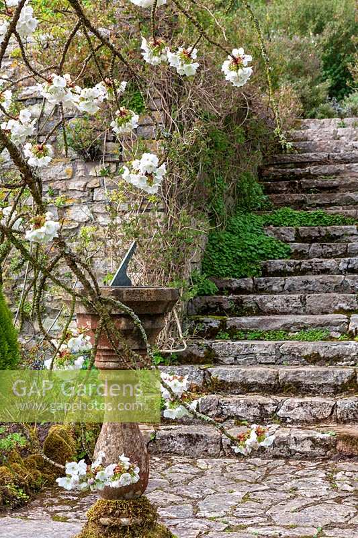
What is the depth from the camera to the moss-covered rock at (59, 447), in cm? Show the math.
Opposite edges: (59, 424), (59, 464)
Real size across the view ~ 24.8 cm
Size in pixels = 464 - 424 = 40 px
Focal length ~ 670 px
Distance = focal length * real size / size in pixels = 670 * 24.8 / 40 = 415.4 cm
